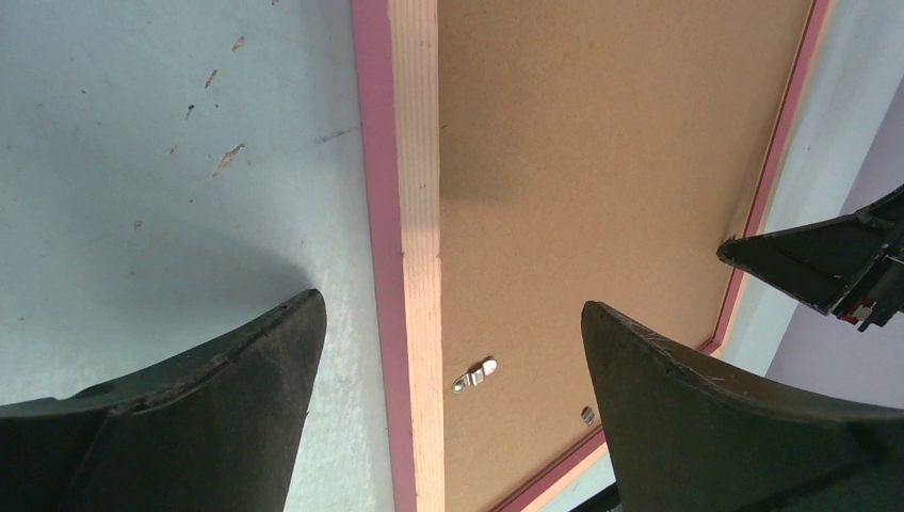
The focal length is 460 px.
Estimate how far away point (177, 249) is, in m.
0.12
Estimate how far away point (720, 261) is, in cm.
37.6
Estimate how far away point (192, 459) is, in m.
0.08
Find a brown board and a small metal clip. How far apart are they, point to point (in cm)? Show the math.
Brown board: pixel (610, 98), depth ≈ 21.0 cm
Small metal clip: pixel (484, 368), depth ≈ 21.8 cm
Gap in the image plane ≈ 13.8 cm
Depth gap = 21.8 - 21.0 = 0.8 cm
Straight-line distance = √(gap in the image plane² + depth gap²) = √(13.8² + 0.8²) = 13.8 cm
